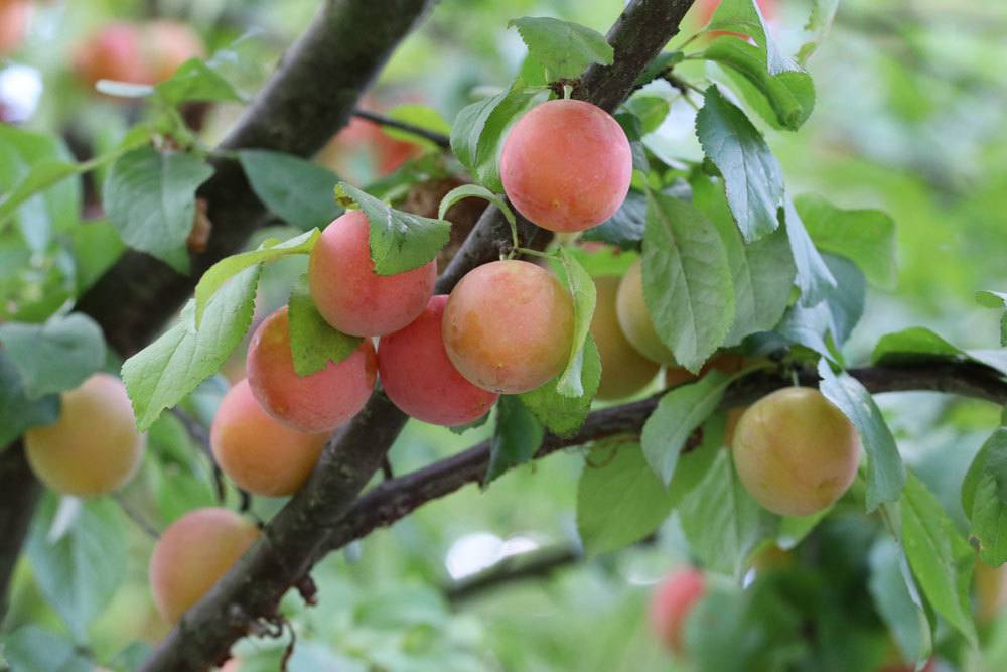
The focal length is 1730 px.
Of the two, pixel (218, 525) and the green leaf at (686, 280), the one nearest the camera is the green leaf at (686, 280).
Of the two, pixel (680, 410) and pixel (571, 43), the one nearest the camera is pixel (571, 43).
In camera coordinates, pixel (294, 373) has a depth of four hundred forty-nine millimetres.
